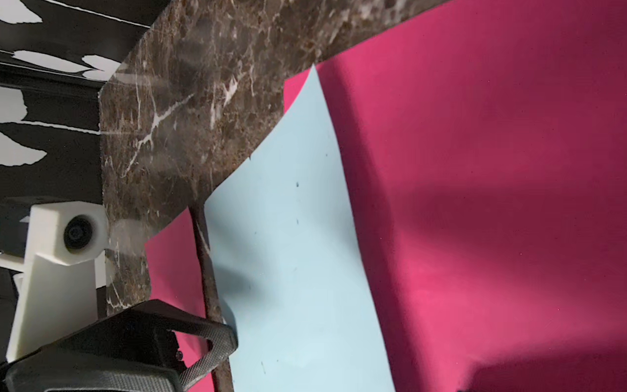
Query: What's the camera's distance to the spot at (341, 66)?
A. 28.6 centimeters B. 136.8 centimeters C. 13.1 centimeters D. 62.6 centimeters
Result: C. 13.1 centimeters
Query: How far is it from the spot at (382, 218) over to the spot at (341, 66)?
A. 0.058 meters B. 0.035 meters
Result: A. 0.058 meters
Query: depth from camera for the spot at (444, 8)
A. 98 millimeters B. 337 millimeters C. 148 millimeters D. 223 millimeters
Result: A. 98 millimeters
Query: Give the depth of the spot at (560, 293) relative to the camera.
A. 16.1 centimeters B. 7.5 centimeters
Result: B. 7.5 centimeters
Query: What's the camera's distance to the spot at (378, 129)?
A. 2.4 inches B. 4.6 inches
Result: B. 4.6 inches
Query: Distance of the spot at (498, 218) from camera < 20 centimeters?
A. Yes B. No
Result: A. Yes
